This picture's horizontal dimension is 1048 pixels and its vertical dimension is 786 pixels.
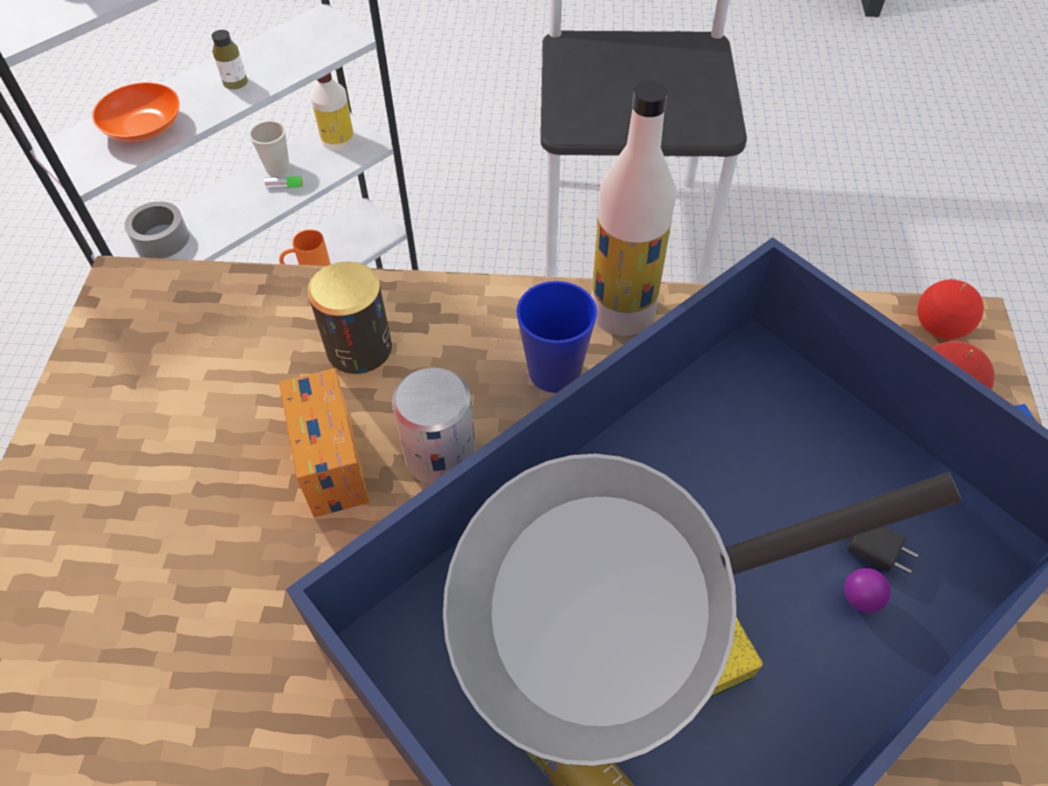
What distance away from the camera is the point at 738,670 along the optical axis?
0.762 m

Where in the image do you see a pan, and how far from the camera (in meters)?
(613, 601), 0.737 meters

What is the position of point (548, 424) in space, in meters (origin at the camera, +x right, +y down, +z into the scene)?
(0.023, 0.030, 0.839)

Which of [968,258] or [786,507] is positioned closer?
[786,507]

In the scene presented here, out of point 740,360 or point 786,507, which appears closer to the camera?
point 786,507

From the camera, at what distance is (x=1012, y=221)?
2385 mm

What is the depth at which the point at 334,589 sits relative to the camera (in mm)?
759

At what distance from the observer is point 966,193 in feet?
8.030

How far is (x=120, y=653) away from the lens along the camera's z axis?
2.671 ft

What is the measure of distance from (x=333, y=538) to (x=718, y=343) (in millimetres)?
472

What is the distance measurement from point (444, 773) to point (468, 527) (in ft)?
0.675

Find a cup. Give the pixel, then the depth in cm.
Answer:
[555, 322], 97.1 cm

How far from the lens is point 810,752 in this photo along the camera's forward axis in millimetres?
758

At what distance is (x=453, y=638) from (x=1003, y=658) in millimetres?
496

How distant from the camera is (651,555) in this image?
2.424 ft

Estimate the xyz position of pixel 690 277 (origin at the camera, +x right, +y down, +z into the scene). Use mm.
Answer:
(424, -295, 2280)

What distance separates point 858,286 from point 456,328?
1549mm

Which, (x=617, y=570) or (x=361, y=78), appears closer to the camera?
(x=617, y=570)

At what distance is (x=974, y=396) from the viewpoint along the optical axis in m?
0.835
